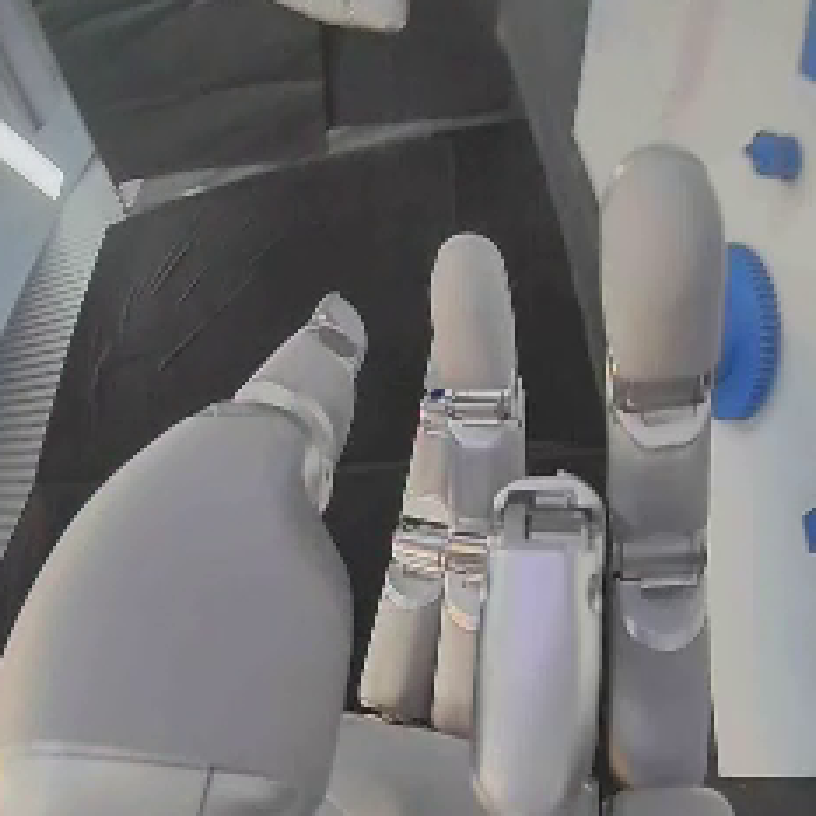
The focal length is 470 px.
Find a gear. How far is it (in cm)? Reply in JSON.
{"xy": [747, 330], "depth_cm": 14.3}
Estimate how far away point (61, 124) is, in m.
1.922
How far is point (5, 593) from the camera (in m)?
0.918
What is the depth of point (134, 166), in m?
1.300
